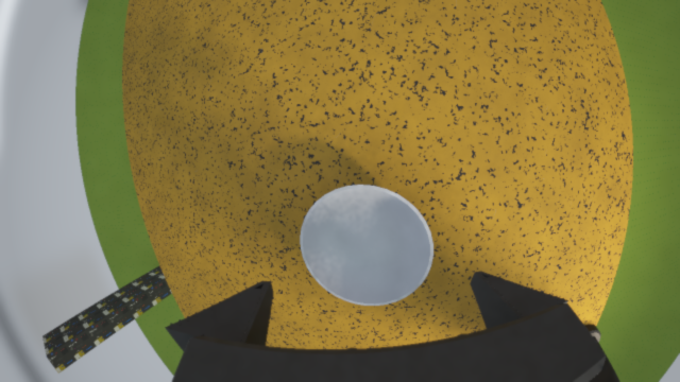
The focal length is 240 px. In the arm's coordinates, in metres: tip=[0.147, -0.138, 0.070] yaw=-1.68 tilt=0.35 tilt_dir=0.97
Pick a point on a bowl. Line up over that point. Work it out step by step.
Bowl: pixel (367, 245)
Spot straight below the gripper: (398, 206)
Gap right in the picture ≈ -0.031 m
Gap up in the picture ≈ -0.054 m
Picture right, in the arm's axes = (cos(yaw), sin(yaw)) = (cos(-1.68), sin(-1.68)) = (-0.109, -0.994)
Picture up, in the arm's axes = (-sin(yaw), cos(yaw)) = (0.994, -0.109)
Move = gap right × picture right + gap up × picture up = -0.031 × (-0.109, -0.994) + (-0.054) × (0.994, -0.109) = (-0.050, 0.037) m
Goal = tip + move = (0.147, -0.138) + (-0.050, 0.037) = (0.097, -0.101) m
Distance to move = √((-0.050)² + 0.037²) = 0.062 m
Lined up to begin with (within 0.02 m)? 0.062 ≥ 0.02, so no
